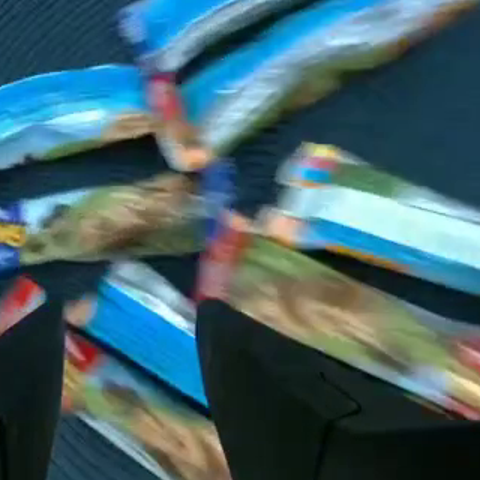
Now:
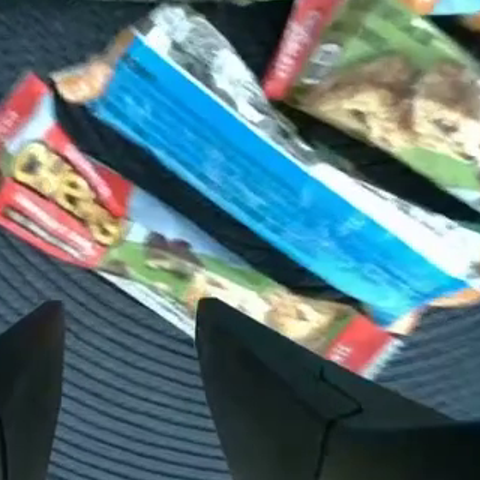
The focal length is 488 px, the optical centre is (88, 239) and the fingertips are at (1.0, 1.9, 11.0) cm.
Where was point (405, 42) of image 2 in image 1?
[288, 266]
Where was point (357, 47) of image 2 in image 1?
[253, 271]
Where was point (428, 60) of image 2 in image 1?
[307, 277]
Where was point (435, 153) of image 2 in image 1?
[329, 339]
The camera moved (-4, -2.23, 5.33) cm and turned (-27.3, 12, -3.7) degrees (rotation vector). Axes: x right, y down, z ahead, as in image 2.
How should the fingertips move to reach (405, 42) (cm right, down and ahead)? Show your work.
Match in image 1: (288, 266)
Lens distortion: small
Corrected for the turn = (288, 266) rotated by (27.3, -12, 3.7) degrees = (192, 36)
Shift in x = 192 − 405 = -213 px
Pixels from centre = 192 − 88 = 104 px
Depth = (focal length × move right − pixels from centre × move ahead) ÷ shift = (488 × (-4) − 104 × 5.33) ÷ (-213) = (-1952 − 554.32) ÷ (-213) = -2506.32 ÷ (-213) = 11.8 cm
Right of the camera = (x − centre x) × depth ÷ focal length = (405 − 88) × 11.8 ÷ 488 = 7.7 cm
Down from the camera = (y − centre y) × depth ÷ focal length = (42 − 239) × 11.8 ÷ 488 = -4.8 cm
Offset = (right, down, depth) − fingertips = (7.7, -4.8, 11.8) − (1.0, 1.9, 11.0) = (6.7, -6.7, 0.8) cm
Between the fingers? no
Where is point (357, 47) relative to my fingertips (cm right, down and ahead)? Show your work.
Match in image 1: (253, 271)
Lens distortion: small
Corrected for the turn = (253, 271) rotated by (27.3, -12, 3.7) degrees = (157, 38)
Shift in x = 157 − 357 = -200 px
Pixels from centre = 157 − 88 = 69 px
Depth = (focal length × move right − pixels from centre × move ahead) ÷ shift = (488 × (-4) − 69 × 5.33) ÷ (-200) = (-1952 − 367.77) ÷ (-200) = -2319.77 ÷ (-200) = 11.6 cm
Right of the camera = (x − centre x) × depth ÷ focal length = (357 − 88) × 11.6 ÷ 488 = 6.4 cm
Down from the camera = (y − centre y) × depth ÷ focal length = (47 − 239) × 11.6 ÷ 488 = -4.6 cm
Offset = (right, down, depth) − fingertips = (6.4, -4.6, 11.6) − (1.0, 1.9, 11.0) = (5.4, -6.5, 0.6) cm
Between the fingers? no
